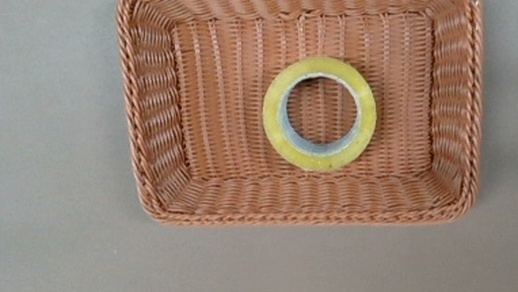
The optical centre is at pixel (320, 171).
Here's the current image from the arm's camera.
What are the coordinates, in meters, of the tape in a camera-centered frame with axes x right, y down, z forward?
(-0.017, -0.019, 0.531)

